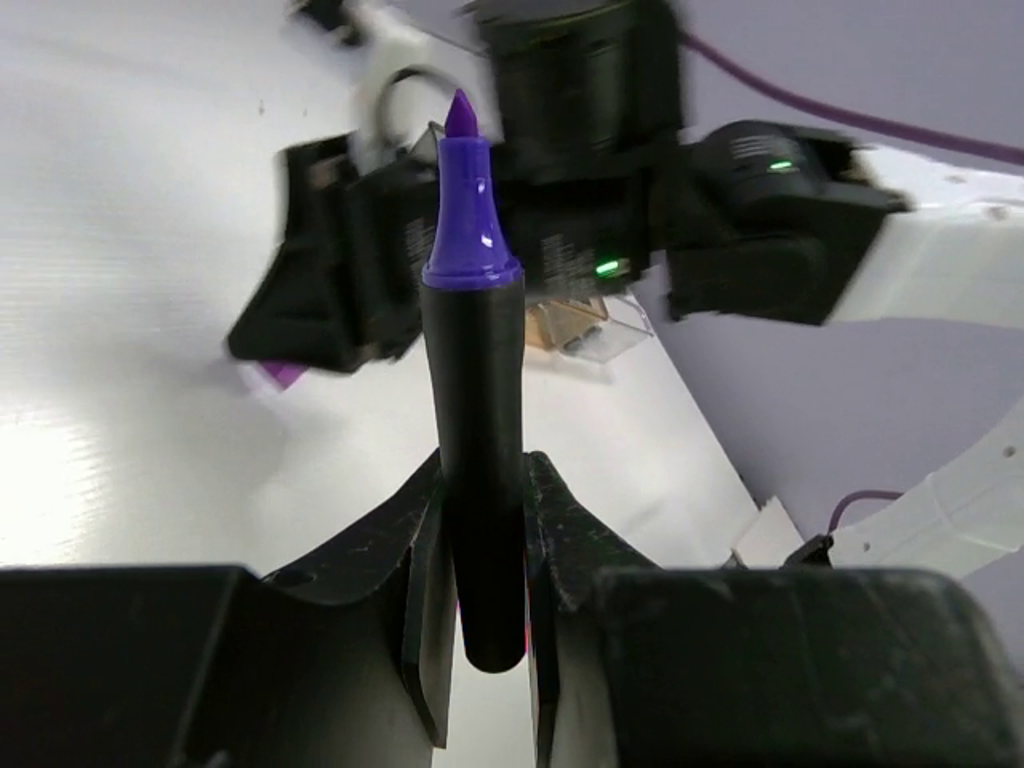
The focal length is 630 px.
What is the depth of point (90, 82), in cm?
36.2
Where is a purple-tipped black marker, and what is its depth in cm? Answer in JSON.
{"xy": [471, 292], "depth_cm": 8.8}
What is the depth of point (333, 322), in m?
0.28
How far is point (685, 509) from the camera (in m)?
0.63
